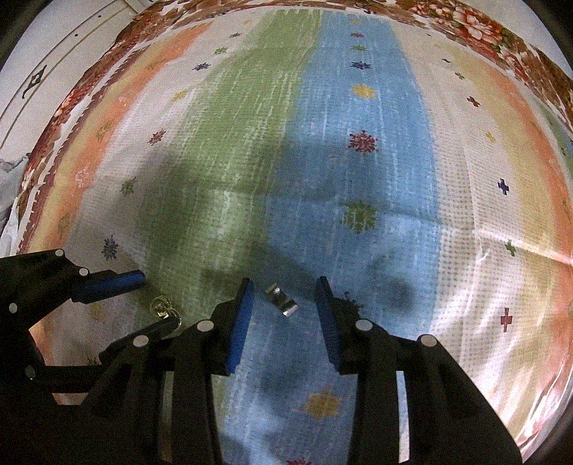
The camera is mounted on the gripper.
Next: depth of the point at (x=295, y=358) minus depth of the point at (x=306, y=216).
-0.9 in
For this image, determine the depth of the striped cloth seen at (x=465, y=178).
4.9 in
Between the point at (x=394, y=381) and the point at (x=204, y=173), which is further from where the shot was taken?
The point at (x=204, y=173)
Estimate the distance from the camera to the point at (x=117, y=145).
7.2 in
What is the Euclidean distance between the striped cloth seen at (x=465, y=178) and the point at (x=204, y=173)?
8.0 in
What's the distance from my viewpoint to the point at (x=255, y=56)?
7.8 in
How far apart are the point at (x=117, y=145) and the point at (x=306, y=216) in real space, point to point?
9.0 in
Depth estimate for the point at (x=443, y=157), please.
5.2 in
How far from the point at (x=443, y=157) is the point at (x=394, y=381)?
6.3 in
